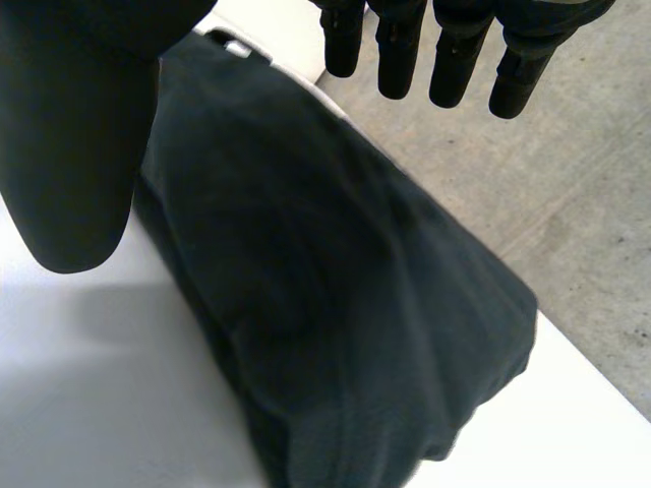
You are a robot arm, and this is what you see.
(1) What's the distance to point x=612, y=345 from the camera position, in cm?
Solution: Its depth is about 57.0 cm.
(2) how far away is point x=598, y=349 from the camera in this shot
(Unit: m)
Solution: Close to 0.580 m.
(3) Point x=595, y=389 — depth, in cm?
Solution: Approximately 46.8 cm.
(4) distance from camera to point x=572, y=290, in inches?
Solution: Looks like 23.9 in.
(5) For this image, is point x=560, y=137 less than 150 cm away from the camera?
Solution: yes
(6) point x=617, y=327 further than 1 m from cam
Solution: no
